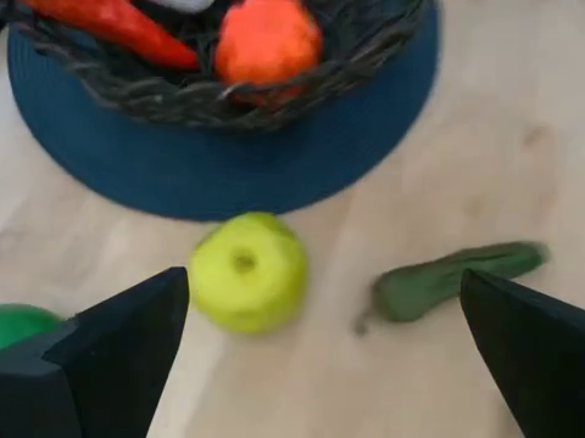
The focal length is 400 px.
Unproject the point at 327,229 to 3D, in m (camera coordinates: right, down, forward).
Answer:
(0.025, 0.008, 0.292)

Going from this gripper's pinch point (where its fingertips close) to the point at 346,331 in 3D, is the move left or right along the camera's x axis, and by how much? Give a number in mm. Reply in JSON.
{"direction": "right", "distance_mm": 28}

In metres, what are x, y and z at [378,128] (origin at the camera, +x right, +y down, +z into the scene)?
(0.068, -0.072, 0.317)

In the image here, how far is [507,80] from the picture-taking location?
13.32 inches

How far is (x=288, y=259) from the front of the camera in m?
0.222

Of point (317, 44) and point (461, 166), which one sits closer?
point (317, 44)

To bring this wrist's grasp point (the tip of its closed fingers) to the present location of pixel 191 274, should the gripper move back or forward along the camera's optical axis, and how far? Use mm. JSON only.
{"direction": "forward", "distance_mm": 113}

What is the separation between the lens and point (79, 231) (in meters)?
0.289

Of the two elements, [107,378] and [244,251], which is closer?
[107,378]

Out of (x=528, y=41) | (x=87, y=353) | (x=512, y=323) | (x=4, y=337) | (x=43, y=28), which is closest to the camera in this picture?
(x=87, y=353)

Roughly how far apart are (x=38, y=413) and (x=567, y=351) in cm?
8.6

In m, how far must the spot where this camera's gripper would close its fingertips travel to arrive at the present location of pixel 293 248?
0.118

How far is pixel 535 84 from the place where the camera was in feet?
1.106

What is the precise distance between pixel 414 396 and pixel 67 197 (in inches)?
11.29

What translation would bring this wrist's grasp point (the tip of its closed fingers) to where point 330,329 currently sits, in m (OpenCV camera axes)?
(0.017, 0.055, 0.158)

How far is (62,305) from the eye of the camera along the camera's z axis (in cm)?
27.1

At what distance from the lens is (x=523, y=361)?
0.083 m

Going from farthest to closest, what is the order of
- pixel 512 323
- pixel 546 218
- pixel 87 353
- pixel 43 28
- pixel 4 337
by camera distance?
pixel 546 218, pixel 43 28, pixel 4 337, pixel 512 323, pixel 87 353

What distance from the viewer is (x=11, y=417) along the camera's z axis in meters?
0.049

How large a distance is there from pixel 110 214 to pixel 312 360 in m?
0.182

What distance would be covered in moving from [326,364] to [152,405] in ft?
0.623

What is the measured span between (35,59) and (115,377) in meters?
0.365

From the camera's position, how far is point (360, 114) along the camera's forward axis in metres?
0.320

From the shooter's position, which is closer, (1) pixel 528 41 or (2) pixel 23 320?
(2) pixel 23 320

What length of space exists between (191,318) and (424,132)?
0.754ft

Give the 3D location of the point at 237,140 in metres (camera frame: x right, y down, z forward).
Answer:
(-0.044, -0.062, 0.310)

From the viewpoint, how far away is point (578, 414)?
6.9 cm
